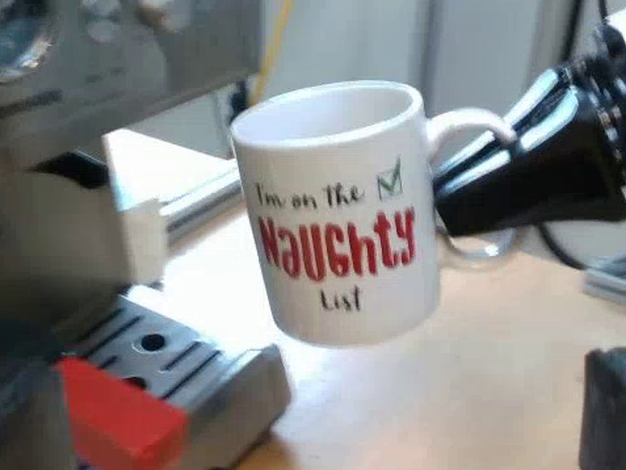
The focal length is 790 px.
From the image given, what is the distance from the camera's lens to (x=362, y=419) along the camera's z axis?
0.511 meters

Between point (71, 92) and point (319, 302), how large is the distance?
0.128 metres

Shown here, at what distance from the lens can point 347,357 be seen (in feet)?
1.857

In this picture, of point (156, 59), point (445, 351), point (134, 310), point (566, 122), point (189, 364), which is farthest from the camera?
point (445, 351)

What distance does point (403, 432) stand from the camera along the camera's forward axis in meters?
0.501

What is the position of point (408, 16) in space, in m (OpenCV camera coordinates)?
(0.167, -0.382, 1.393)

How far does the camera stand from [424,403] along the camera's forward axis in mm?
526

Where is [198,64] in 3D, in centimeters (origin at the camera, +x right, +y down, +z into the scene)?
(-5.3, -7.8, 36.7)

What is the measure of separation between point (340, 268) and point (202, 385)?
16.0 cm

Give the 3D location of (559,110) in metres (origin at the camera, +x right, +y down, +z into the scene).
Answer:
(0.099, -0.050, 0.321)

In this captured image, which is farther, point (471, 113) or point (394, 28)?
point (394, 28)

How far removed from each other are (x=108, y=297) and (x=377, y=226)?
0.262m

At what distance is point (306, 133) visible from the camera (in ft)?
1.213

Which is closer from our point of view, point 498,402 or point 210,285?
point 498,402

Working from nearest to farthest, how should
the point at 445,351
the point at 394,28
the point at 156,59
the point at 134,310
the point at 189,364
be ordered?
the point at 156,59
the point at 189,364
the point at 134,310
the point at 445,351
the point at 394,28

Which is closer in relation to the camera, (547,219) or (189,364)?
(547,219)

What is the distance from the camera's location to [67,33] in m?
0.294

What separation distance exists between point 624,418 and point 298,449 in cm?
39.8

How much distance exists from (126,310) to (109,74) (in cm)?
22.2

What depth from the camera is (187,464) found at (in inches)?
16.47

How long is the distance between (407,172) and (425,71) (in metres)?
1.152

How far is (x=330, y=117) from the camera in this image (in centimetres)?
37.0

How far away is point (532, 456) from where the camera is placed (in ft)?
1.602
